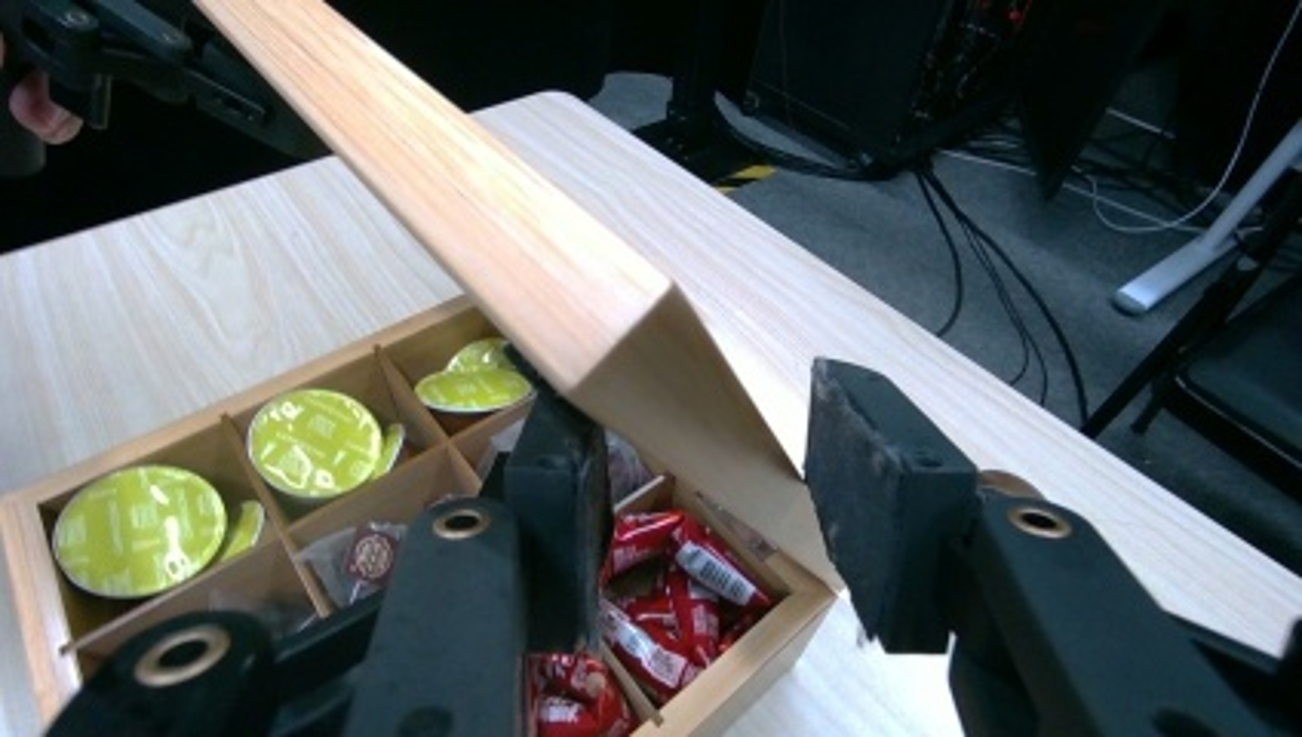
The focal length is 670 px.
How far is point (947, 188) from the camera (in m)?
1.75
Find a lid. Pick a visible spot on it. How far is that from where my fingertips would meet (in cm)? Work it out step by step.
Where the fingertips would meet: at (702, 406), depth: about 11.2 cm
Lid: at (142, 520), depth: about 26.0 cm
Ahead = object depth - fingertip depth = 26.0 - 11.2 = 14.8 cm
Right of the fingertips: about -20.8 cm
Down from the fingertips: about 5.4 cm
Straight-line distance = sqrt(ahead^2 + right^2 + down^2) = sqrt(14.8^2 + (-20.8)^2 + 5.4^2) = 26.1 cm
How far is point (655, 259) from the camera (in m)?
0.49
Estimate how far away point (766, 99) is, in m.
1.79
